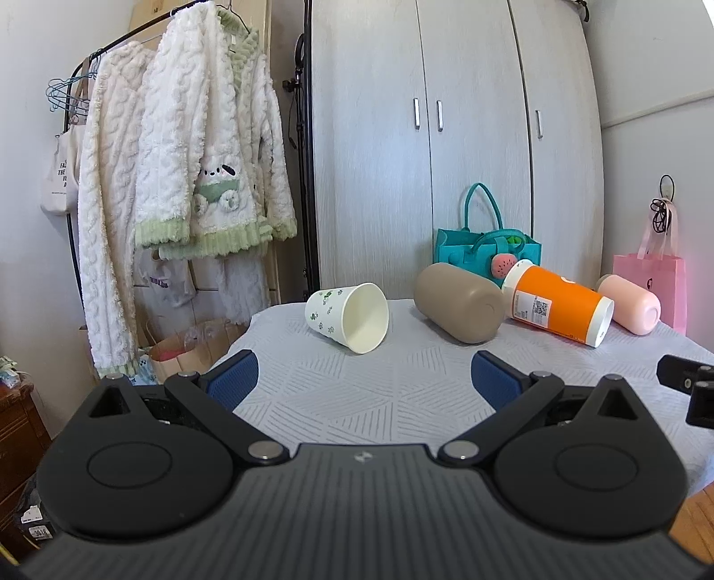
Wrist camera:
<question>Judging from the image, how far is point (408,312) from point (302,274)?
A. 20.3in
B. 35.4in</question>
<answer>B. 35.4in</answer>
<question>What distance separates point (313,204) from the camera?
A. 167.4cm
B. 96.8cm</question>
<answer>B. 96.8cm</answer>
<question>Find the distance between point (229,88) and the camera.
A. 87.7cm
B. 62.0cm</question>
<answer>B. 62.0cm</answer>
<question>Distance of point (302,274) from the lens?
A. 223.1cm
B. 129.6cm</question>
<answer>B. 129.6cm</answer>
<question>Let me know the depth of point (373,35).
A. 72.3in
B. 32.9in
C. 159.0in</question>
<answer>B. 32.9in</answer>
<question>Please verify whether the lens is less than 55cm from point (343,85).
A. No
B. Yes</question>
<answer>A. No</answer>
